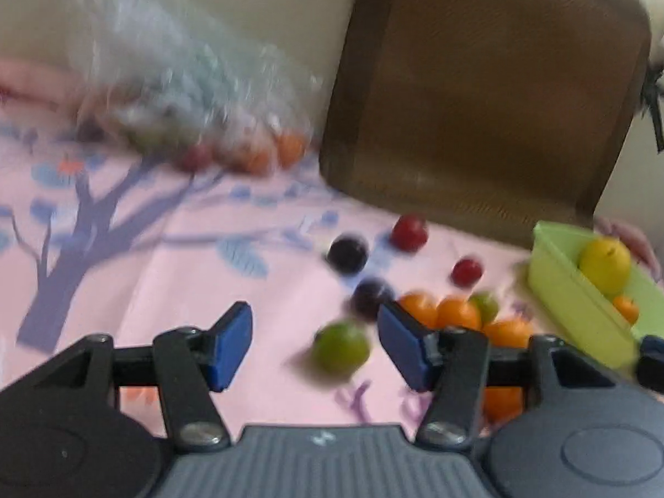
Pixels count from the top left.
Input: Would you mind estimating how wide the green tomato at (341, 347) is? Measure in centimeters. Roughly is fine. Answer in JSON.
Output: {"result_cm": 3}
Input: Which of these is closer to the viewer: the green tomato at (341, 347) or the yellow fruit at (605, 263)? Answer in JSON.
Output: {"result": "green tomato"}
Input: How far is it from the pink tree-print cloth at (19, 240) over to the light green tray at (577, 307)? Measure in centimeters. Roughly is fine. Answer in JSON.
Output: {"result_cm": 42}
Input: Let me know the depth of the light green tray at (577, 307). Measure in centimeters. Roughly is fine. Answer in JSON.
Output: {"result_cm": 29}
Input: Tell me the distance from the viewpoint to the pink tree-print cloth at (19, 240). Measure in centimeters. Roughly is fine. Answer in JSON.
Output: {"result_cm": 21}
